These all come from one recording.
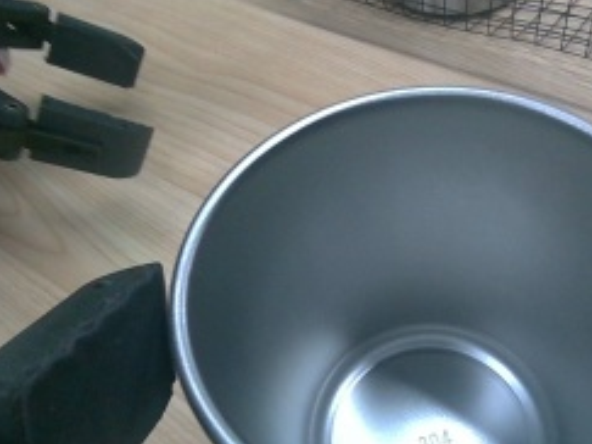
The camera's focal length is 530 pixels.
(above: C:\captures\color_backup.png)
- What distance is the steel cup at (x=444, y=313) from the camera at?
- 125 millimetres
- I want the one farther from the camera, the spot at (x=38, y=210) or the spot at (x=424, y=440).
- The spot at (x=38, y=210)
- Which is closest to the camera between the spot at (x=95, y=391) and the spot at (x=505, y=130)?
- The spot at (x=95, y=391)
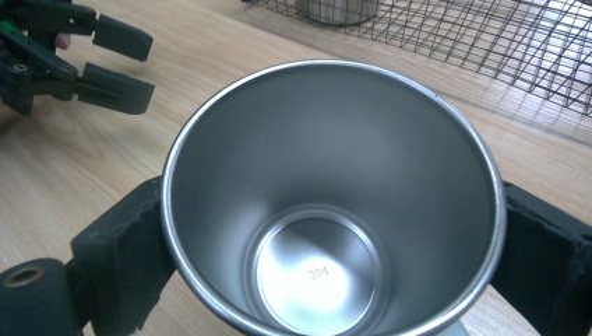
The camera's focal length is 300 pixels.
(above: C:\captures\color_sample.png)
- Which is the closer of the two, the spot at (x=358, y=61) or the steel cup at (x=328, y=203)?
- The steel cup at (x=328, y=203)
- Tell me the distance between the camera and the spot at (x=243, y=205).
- 105 millimetres
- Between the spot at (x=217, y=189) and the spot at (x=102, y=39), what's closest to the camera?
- The spot at (x=217, y=189)
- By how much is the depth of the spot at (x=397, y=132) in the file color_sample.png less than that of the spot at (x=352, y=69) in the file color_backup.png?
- 195 millimetres
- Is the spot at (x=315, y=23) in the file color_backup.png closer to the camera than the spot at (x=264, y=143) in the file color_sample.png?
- No
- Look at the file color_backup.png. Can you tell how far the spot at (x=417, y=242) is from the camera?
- 117 millimetres
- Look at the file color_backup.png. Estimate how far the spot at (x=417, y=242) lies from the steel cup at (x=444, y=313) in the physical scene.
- 21 millimetres
